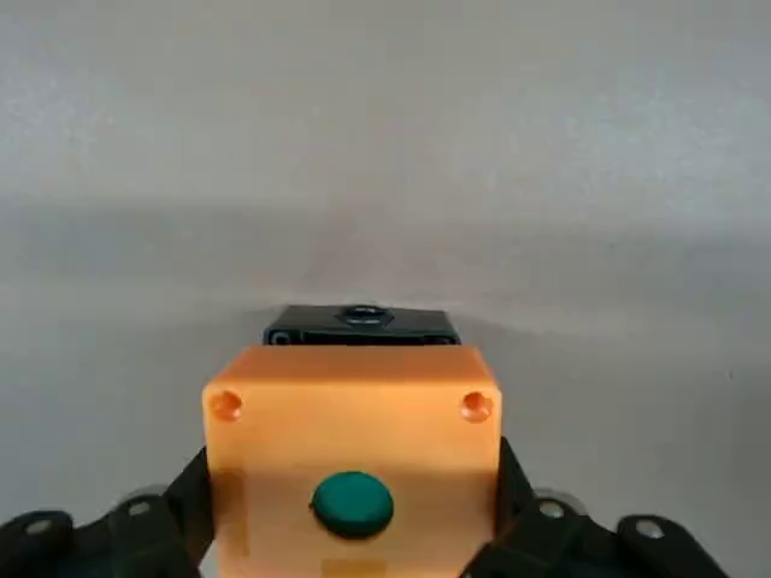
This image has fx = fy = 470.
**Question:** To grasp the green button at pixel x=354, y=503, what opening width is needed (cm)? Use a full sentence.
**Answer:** Width-wise, the green button at pixel x=354, y=503 comes in at 2.1 centimetres.

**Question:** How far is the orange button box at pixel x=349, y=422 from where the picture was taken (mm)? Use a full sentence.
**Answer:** From the viewpoint of this photo, the orange button box at pixel x=349, y=422 is 116 millimetres away.

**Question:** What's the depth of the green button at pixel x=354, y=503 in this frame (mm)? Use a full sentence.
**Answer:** Looking through the camera, the green button at pixel x=354, y=503 is about 120 millimetres away.

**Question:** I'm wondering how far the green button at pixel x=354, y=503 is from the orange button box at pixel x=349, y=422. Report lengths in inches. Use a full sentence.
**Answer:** The direct distance between the orange button box at pixel x=349, y=422 and the green button at pixel x=354, y=503 works out to 0.9 inches.

